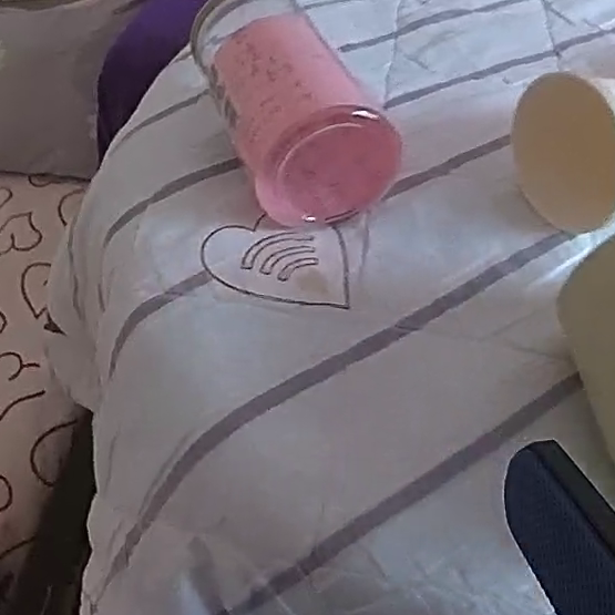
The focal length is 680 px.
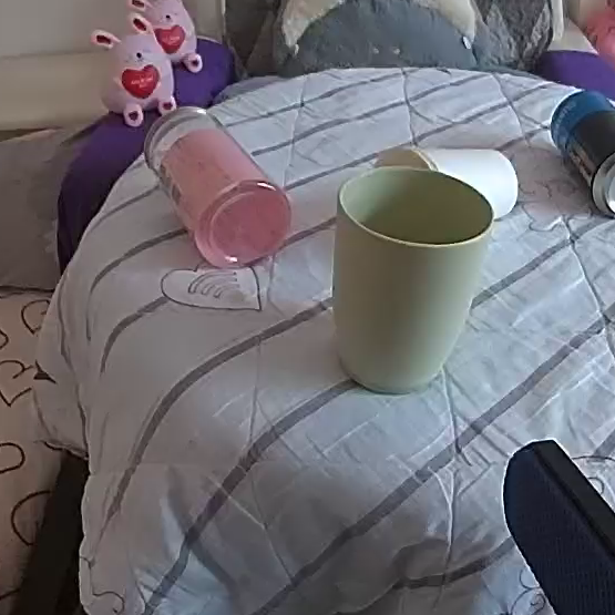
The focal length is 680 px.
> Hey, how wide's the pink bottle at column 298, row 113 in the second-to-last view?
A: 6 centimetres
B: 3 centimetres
A
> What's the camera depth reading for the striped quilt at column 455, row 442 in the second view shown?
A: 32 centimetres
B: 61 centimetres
A
